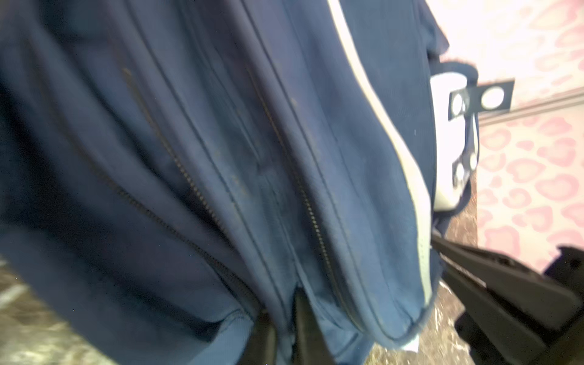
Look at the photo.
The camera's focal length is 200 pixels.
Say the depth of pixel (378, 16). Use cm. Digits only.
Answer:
11
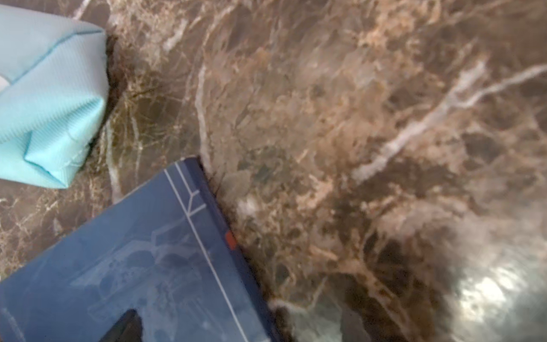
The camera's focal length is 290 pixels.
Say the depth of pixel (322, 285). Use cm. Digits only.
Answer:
11
